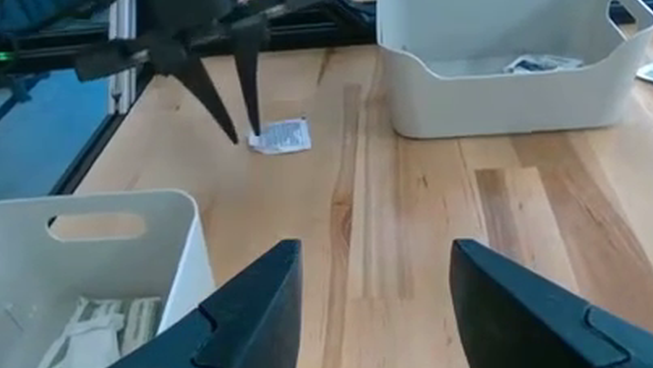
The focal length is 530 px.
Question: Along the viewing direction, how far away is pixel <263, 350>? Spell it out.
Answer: seven centimetres

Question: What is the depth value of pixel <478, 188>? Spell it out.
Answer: thirty-seven centimetres

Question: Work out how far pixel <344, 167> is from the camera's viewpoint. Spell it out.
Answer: forty centimetres

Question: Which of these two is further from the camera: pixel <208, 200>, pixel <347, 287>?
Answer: pixel <208, 200>

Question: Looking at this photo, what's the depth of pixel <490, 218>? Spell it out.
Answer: thirty-four centimetres

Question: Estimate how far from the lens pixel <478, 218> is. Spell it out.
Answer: thirty-four centimetres

